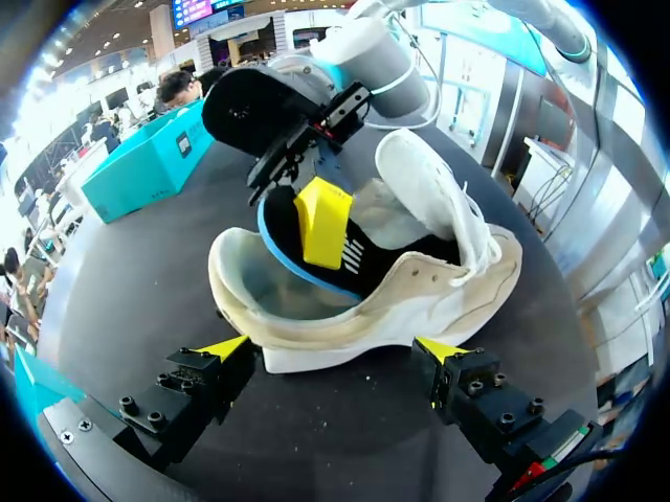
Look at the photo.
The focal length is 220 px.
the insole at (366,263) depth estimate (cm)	12.8
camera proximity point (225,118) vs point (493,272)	point (225,118)
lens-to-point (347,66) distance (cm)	17.8
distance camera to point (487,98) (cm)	142.5
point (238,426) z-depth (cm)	14.1
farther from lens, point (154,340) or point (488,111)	point (488,111)
